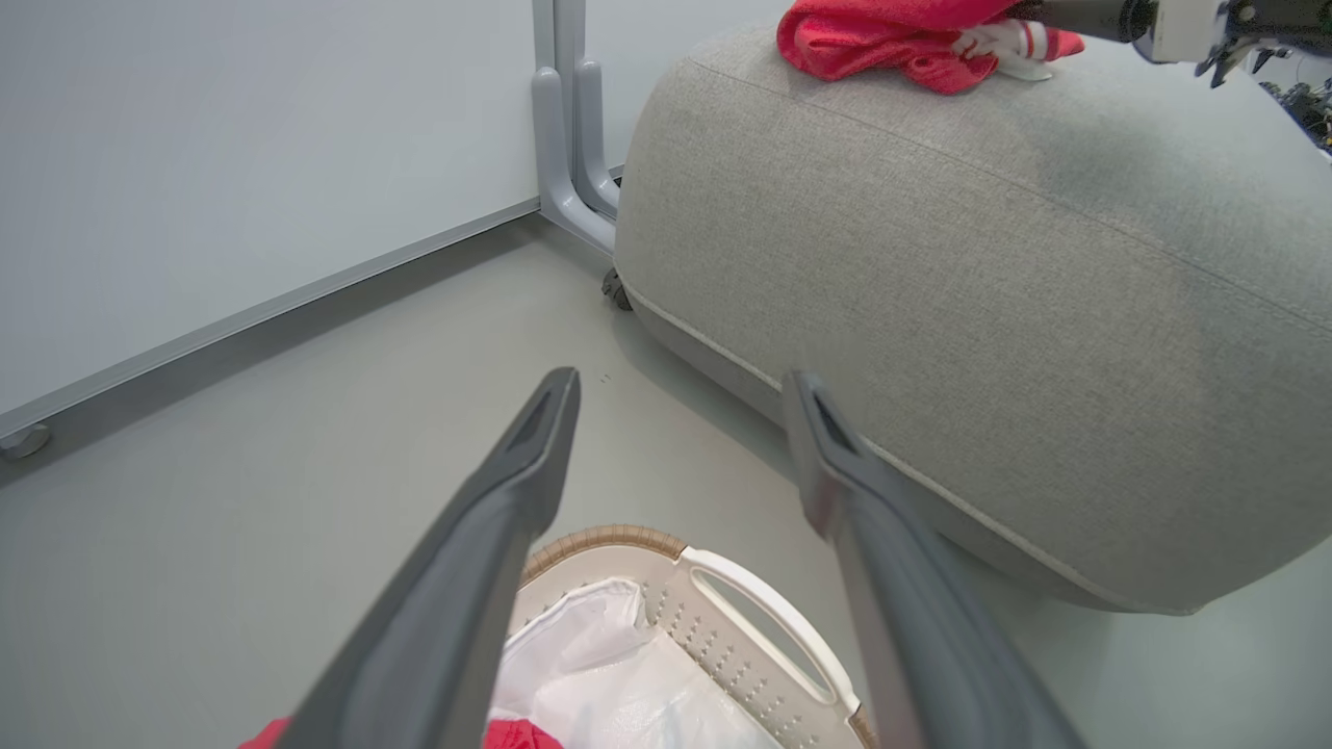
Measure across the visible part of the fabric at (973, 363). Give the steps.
Real size ≈ 35.1 cm
Edge pixels: (968, 549), (983, 86)
Size in pixels = sqrt((983 - 968)^2 + (549 - 86)^2) = 463 px
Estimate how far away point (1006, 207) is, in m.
0.291
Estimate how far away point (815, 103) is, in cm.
34.4
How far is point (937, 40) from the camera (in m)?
0.314
